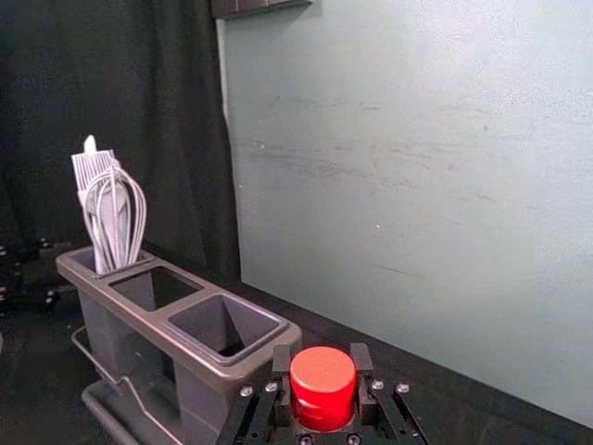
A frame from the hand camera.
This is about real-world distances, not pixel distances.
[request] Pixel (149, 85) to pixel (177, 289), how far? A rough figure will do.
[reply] That's roughly 720 mm.
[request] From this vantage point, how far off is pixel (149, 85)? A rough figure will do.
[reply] Approximately 844 mm.
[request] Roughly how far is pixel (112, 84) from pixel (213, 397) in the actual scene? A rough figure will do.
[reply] I'd say 804 mm.
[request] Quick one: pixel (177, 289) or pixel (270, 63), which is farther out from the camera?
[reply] The more distant is pixel (270, 63).
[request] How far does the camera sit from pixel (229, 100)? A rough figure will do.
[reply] About 936 mm from the camera.
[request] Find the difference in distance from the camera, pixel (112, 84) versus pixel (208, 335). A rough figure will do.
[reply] My estimate is 549 mm.
